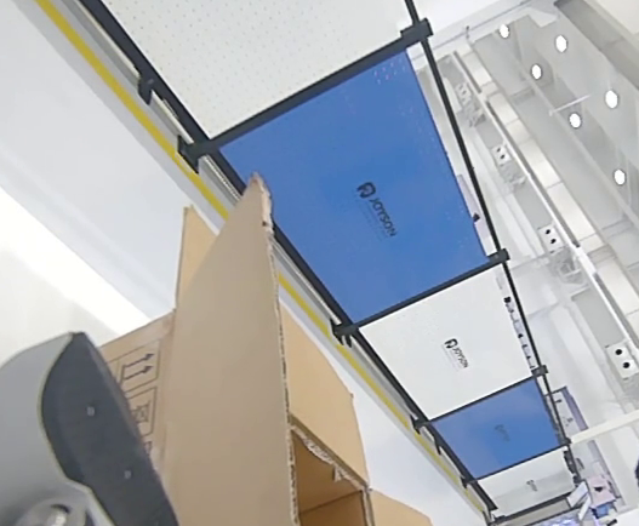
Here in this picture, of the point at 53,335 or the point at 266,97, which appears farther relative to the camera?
the point at 266,97

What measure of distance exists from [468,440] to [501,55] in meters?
8.840

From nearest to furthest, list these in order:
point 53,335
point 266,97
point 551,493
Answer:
point 53,335, point 266,97, point 551,493

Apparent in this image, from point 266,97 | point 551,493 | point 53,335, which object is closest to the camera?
point 53,335

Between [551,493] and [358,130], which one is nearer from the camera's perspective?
[358,130]

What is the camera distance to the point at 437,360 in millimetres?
3880

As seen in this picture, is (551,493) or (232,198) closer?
(232,198)

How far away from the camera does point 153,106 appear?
8.623 ft

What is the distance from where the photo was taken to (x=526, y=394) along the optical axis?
432.0 centimetres

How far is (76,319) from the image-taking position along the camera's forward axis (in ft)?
1.814

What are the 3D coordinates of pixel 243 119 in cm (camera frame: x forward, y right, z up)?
(263.1, -31.8, 60.7)

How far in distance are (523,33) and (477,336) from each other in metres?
9.308

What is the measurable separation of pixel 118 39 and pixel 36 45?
434mm

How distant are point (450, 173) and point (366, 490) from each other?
100.46 inches

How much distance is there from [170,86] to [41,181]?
3.182 ft

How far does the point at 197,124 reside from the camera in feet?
8.603

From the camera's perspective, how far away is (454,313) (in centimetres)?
359.6

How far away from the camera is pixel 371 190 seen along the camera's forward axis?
294.6 cm

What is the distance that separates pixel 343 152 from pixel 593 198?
8.654m

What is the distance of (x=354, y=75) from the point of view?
256.7 cm

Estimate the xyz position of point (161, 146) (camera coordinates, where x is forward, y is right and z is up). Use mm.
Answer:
(2531, -636, 471)

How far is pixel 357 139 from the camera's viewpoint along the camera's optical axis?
9.055ft

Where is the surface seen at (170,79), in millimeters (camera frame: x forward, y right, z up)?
(2491, -585, 722)
